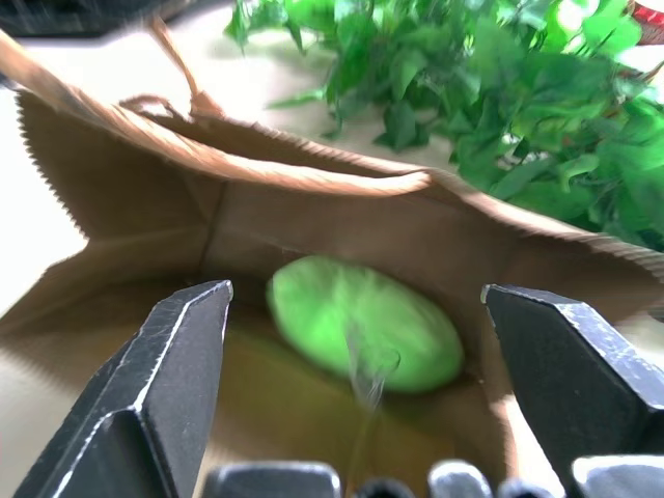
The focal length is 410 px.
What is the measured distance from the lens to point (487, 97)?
1.051ft

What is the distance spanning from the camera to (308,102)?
0.427 metres

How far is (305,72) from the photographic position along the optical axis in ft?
1.548

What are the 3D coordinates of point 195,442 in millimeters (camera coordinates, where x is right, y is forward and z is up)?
(-23, 72, -34)

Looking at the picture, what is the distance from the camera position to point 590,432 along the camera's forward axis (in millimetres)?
65

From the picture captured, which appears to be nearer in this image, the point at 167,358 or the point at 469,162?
the point at 167,358

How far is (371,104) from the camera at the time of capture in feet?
1.273

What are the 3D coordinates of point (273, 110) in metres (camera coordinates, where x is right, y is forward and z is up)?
(-0.056, 0.418, 0.142)

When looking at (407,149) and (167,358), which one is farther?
(407,149)

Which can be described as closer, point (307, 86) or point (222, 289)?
point (222, 289)

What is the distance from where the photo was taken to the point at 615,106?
0.900ft

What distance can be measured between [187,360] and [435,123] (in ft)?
1.086

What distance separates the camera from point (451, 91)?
33.3 cm

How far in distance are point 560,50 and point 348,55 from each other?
174 mm

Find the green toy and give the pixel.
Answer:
(363, 323)

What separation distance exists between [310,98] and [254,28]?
13.0cm

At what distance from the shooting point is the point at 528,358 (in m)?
0.082

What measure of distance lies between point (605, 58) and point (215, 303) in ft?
1.077
